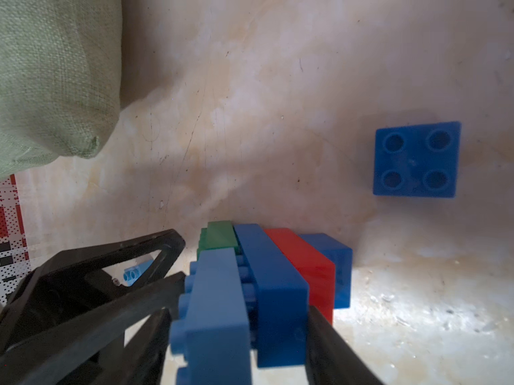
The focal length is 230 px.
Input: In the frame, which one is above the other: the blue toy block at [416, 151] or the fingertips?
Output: the blue toy block at [416, 151]
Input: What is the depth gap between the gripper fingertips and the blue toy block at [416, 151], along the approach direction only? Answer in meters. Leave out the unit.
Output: 0.043
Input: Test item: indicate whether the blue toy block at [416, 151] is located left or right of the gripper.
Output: right
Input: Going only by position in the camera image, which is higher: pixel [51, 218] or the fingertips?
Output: pixel [51, 218]
